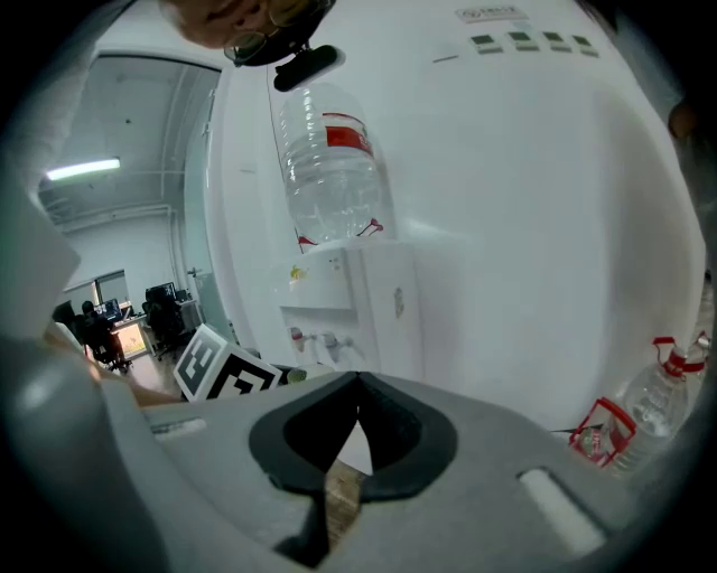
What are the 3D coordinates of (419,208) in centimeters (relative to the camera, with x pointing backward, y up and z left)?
(-43.7, 22.2, -17.0)

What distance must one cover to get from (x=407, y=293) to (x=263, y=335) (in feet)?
2.578

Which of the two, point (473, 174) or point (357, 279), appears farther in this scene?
point (473, 174)

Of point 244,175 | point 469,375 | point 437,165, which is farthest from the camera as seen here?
point 244,175

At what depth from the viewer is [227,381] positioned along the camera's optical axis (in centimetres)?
10.8

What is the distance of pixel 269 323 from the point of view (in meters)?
0.841

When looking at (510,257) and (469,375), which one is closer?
(510,257)

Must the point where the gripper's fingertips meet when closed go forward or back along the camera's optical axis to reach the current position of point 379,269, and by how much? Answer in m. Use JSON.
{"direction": "forward", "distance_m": 0.188}

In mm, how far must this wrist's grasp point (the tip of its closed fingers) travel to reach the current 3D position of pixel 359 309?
167

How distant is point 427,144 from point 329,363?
2.092 feet

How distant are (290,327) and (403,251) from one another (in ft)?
1.119

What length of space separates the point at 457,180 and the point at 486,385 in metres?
0.619

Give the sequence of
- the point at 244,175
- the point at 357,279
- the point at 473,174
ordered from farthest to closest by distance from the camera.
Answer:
the point at 244,175, the point at 473,174, the point at 357,279

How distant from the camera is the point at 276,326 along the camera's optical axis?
34.18 inches

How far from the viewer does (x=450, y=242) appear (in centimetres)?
41.7

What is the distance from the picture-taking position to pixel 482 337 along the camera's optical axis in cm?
41.4

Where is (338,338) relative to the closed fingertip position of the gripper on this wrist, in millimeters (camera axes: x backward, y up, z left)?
(-229, -52, 35)

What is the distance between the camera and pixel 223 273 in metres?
0.671

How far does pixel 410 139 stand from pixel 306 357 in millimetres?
690

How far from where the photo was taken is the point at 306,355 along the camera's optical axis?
422 mm

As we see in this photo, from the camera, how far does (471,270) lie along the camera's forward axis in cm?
40.3

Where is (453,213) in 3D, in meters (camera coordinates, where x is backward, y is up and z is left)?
(-0.395, 0.198, -0.250)

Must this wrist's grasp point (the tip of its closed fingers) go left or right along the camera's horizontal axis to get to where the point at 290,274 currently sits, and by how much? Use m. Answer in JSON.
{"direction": "left", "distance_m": 0.137}

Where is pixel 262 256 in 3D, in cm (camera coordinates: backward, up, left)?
(-81.8, 16.2, 51.2)

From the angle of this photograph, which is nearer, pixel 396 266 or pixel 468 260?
pixel 396 266

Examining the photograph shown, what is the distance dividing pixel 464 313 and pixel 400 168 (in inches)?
18.22

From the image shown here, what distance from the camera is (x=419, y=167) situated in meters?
0.403
